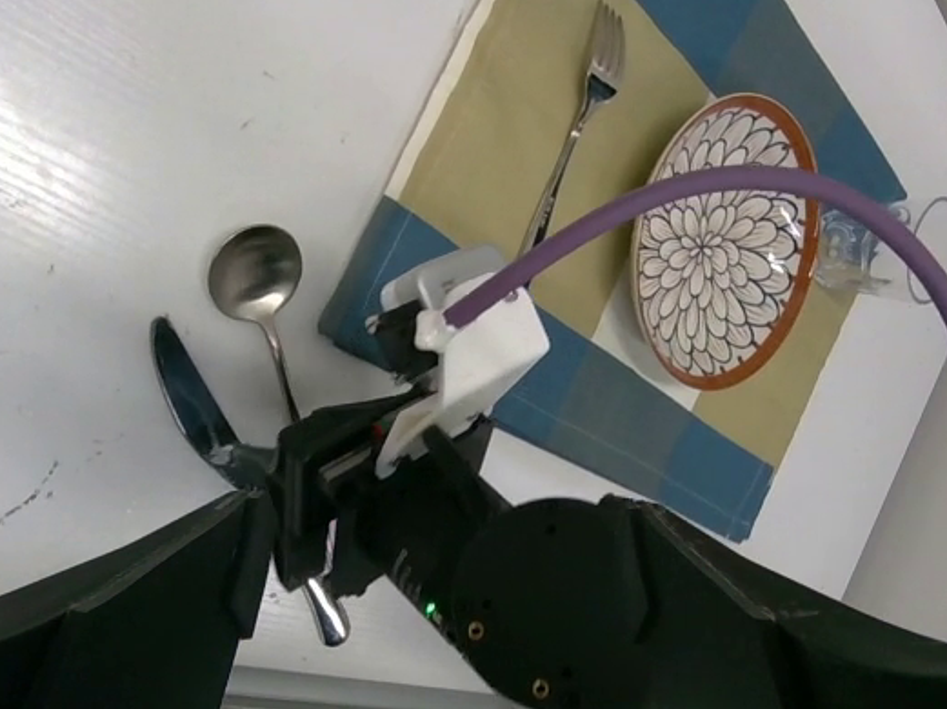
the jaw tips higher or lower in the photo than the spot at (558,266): lower
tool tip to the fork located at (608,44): 39.3 cm
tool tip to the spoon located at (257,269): 23.2 cm
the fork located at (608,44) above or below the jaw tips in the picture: above
